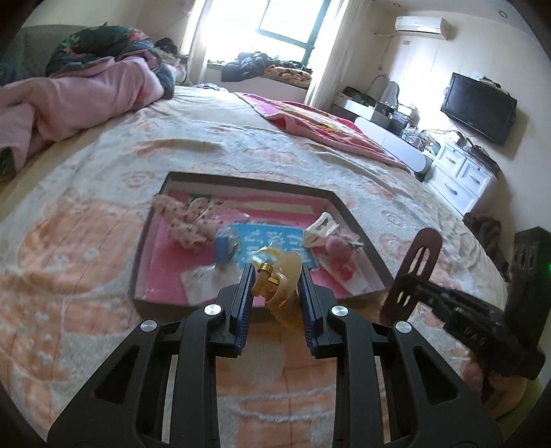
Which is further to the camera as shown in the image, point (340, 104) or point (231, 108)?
point (340, 104)

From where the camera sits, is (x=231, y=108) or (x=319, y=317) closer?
(x=319, y=317)

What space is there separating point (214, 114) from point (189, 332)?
87.2cm

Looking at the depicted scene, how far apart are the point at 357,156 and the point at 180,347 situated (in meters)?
0.94

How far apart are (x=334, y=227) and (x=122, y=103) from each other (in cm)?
76.9

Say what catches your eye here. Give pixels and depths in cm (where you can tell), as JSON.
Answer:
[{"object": "blanket", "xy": [86, 262]}, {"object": "tray", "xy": [138, 255], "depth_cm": 17.5}, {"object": "yellowish spiral hair tie", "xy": [281, 286]}]

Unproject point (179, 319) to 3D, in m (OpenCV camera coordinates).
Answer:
(-0.088, 0.092, 0.166)

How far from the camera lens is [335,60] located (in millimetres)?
2166

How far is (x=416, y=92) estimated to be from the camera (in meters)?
1.74

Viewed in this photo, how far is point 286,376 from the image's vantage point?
155 mm

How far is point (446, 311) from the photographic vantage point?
0.11m

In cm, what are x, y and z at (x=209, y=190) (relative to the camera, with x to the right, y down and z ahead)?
(-10.9, -4.8, 33.9)

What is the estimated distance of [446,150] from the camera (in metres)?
1.25

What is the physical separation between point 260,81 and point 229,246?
2.79m

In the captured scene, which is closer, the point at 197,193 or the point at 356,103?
the point at 197,193

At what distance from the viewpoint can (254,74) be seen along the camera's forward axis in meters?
2.24

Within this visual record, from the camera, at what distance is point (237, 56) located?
2267 mm

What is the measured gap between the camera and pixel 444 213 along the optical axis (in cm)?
68.4
